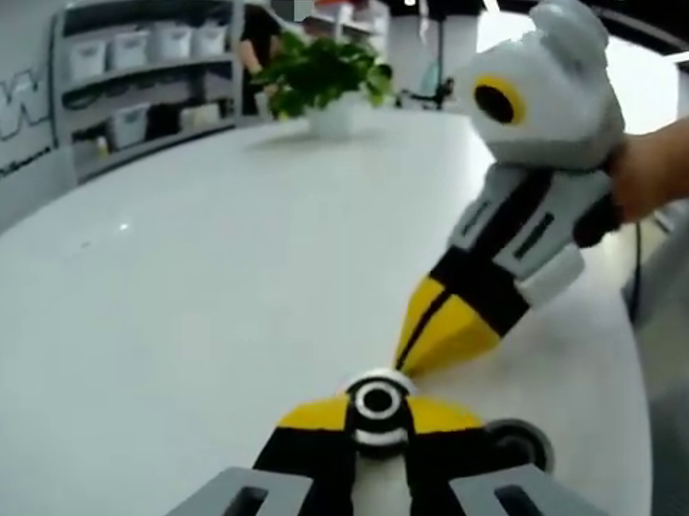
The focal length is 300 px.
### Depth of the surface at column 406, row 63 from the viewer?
roughly 4.282 metres

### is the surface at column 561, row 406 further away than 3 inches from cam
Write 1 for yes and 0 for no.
1

